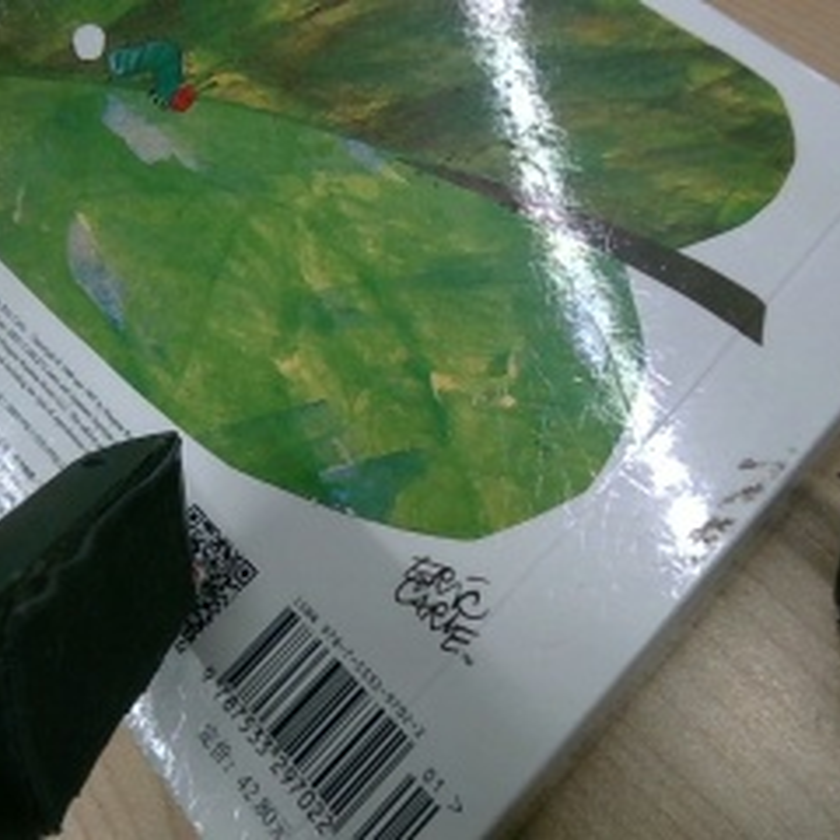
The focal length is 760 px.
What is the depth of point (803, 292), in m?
0.087
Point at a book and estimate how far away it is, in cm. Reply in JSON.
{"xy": [505, 260], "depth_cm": 9.5}
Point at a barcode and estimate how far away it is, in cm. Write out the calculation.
Pixel: (288, 680)
Edges: (249, 646), (374, 788)
Apparent size = √((374 − 249)² + (788 − 646)²) = 189 px
True size ≈ 2.0 cm
Depth = focal length × true size ÷ apparent size = 760 × 2.0 ÷ 189 = 8.0 cm
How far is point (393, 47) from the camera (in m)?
0.109
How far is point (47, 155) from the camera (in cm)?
11.3
